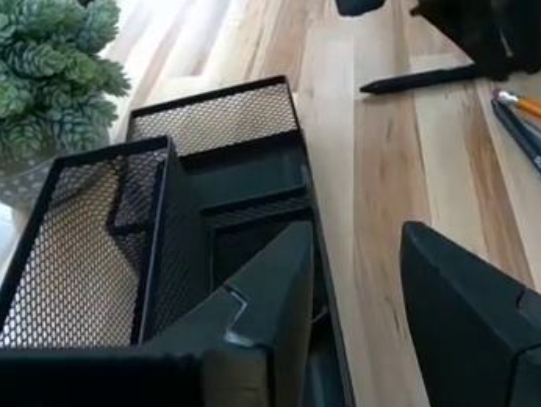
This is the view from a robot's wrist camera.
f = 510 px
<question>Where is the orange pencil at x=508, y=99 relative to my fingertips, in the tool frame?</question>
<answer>right 4.6 inches, down 0.8 inches, forward 9.3 inches</answer>
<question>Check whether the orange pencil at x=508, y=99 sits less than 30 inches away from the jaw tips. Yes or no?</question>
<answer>yes</answer>
